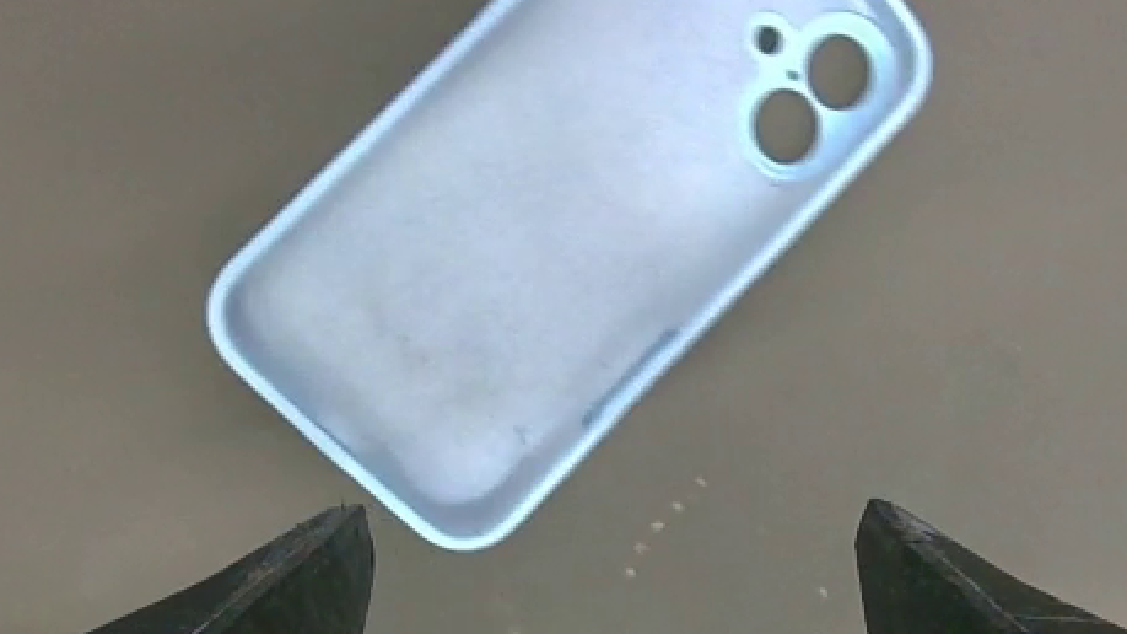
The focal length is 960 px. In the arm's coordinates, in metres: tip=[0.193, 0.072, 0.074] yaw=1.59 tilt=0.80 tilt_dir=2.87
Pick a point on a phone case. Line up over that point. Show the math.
Phone case: at (578, 185)
Going straight down, the gripper lands at: (537, 469)
Offset right in the picture ≈ 0.009 m
Offset up in the picture ≈ 0.059 m
Picture right, in the arm's axes = (cos(yaw), sin(yaw)) = (cos(1.59), sin(1.59)) = (-0.019, 1.000)
Picture up, in the arm's axes = (-sin(yaw), cos(yaw)) = (-1.000, -0.019)
Move = offset right * picture right + offset up * picture up = 0.009 * (-0.019, 1.000) + 0.059 * (-1.000, -0.019) = (-0.059, 0.008) m
New position = tip + move = (0.193, 0.072) + (-0.059, 0.008) = (0.134, 0.080) m
Distance to move = sqrt((-0.059)^2 + 0.008^2) = 0.060 m
Lined up already (within 0.02 m)? 0.060 >= 0.02, so no
